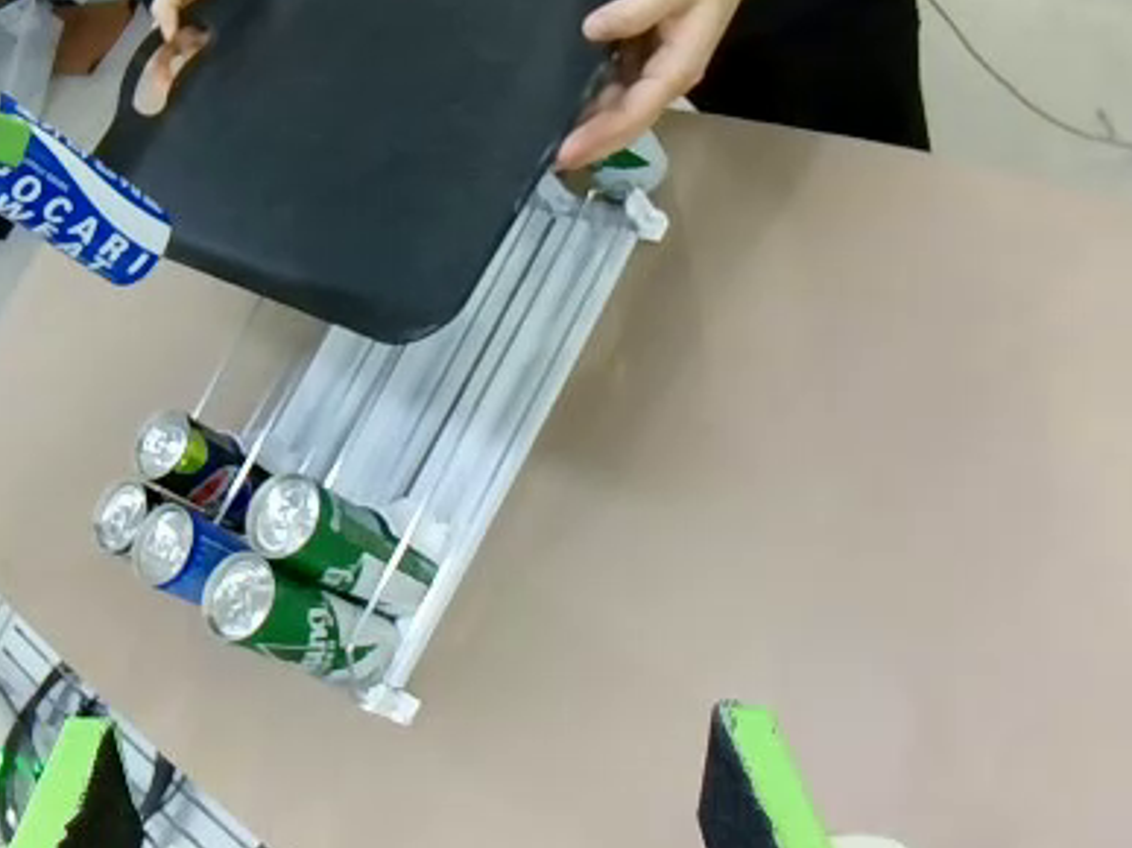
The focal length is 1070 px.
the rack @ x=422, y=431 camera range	0.737 meters
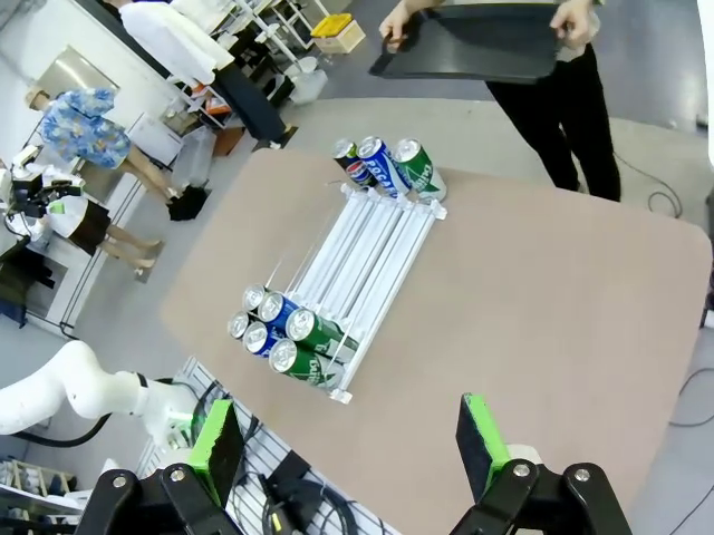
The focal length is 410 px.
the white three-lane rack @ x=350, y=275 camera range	0.757 meters
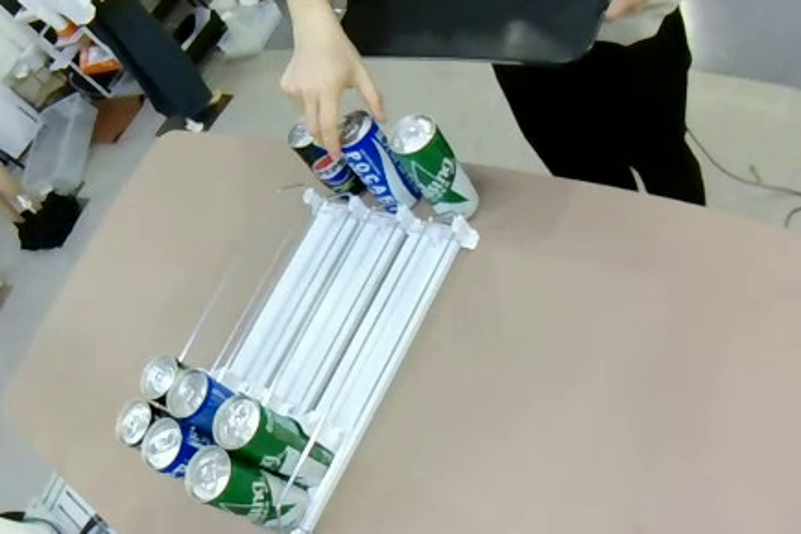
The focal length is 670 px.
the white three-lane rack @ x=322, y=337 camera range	0.757 meters
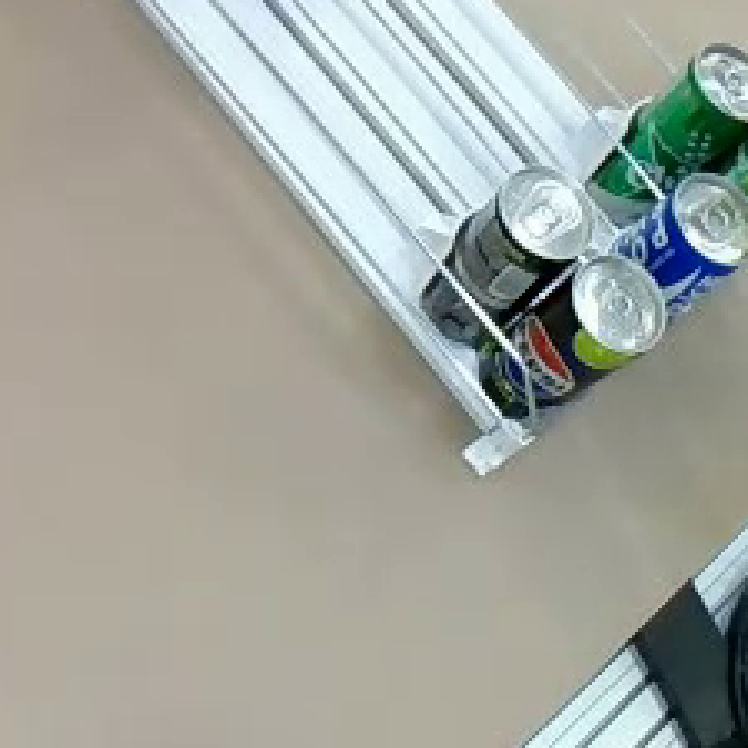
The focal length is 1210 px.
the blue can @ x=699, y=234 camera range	0.577 meters
